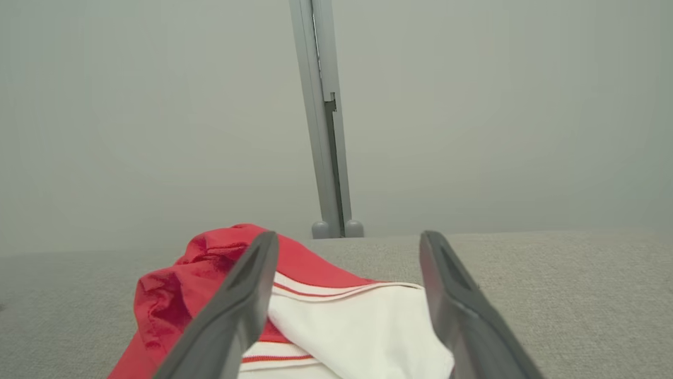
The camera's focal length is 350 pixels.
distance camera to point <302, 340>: 7.4in.
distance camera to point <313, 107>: 26.0in.
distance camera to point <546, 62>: 22.5in.
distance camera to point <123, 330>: 11.0in.
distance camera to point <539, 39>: 22.2in.
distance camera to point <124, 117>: 28.1in.
